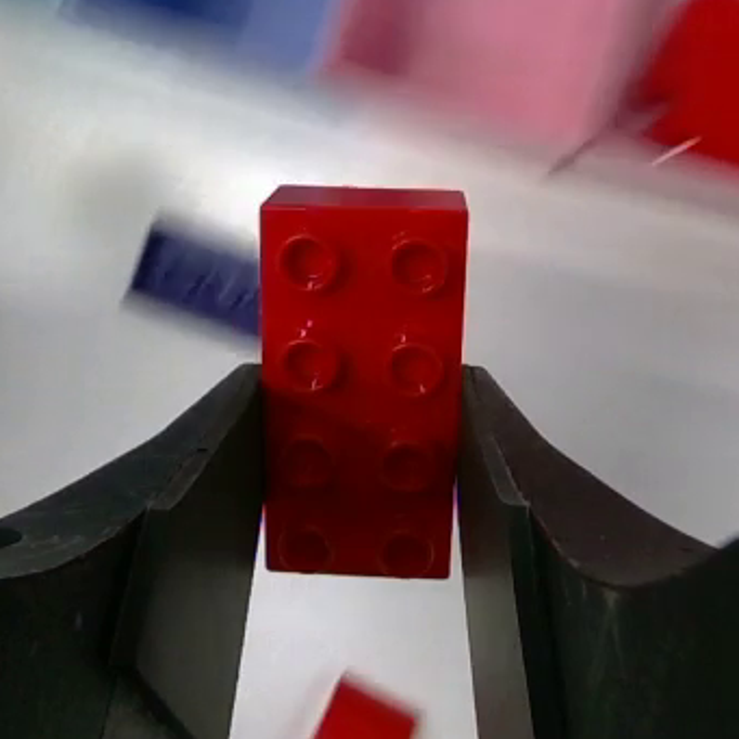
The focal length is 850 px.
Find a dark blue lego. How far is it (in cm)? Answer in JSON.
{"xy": [209, 282], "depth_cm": 31.1}
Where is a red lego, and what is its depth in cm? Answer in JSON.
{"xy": [362, 267], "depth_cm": 12.1}
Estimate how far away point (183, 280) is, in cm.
31.2
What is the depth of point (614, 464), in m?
0.30
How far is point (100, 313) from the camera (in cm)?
31.9
